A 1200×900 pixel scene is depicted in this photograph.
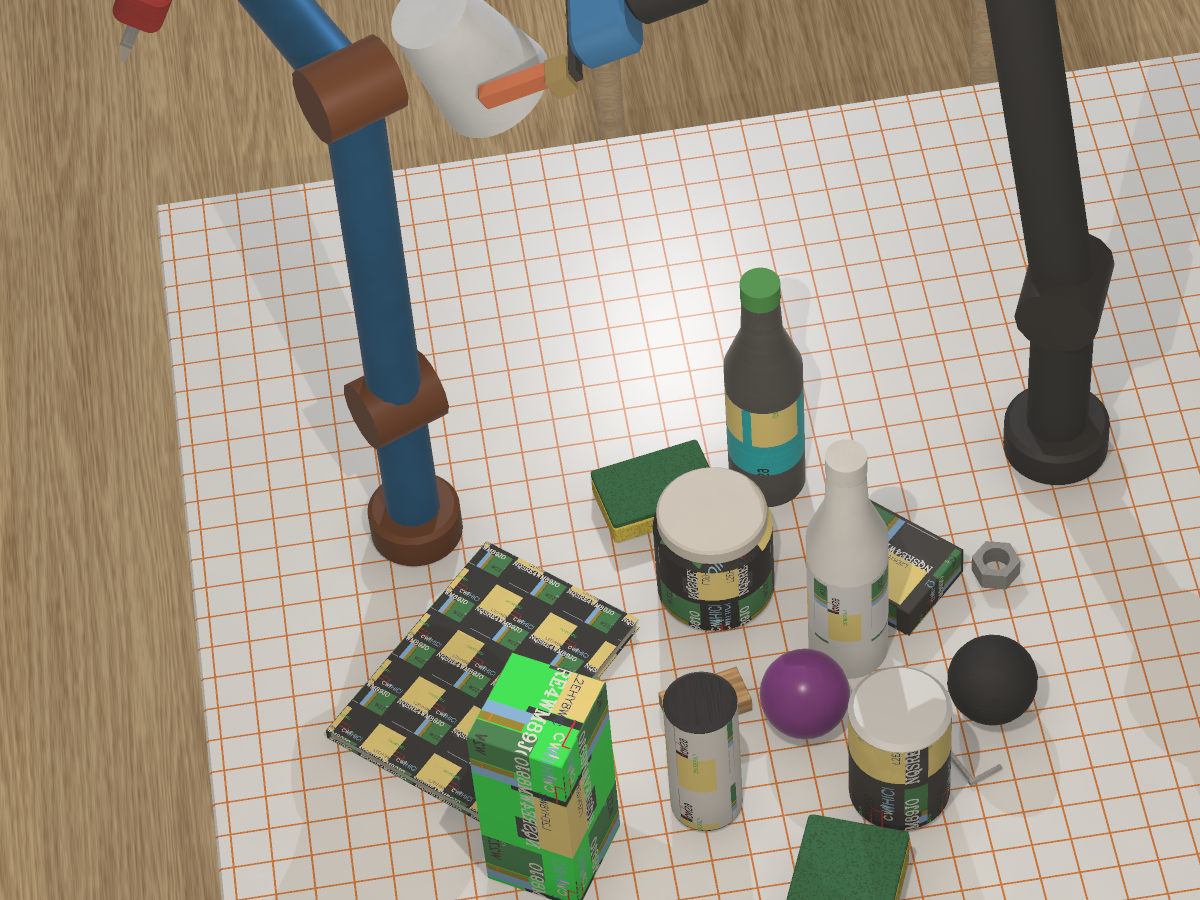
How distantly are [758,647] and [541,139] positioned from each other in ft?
4.465

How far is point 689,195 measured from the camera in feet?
10.198

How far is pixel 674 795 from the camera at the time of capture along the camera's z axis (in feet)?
8.846

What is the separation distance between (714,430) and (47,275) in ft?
4.121

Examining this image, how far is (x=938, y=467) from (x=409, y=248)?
493 millimetres

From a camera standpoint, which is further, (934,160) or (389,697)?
(934,160)

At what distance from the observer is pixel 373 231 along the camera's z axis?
2.594 metres

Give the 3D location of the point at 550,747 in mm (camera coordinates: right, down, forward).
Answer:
(-34, 204, 2548)

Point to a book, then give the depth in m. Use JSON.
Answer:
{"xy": [465, 663], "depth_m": 2.808}

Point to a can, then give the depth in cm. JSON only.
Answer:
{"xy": [899, 748], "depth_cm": 262.1}

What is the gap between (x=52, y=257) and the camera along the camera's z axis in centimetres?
400.5

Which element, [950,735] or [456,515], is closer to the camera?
[950,735]

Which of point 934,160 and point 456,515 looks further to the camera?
point 934,160

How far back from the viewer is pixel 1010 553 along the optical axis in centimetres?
283.5

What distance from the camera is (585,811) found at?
103.31 inches

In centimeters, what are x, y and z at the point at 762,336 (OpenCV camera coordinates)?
(12.1, -8.4, 276.0)

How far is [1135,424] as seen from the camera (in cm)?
292.8

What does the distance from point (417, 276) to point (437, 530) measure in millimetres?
295

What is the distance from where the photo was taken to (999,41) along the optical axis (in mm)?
2561
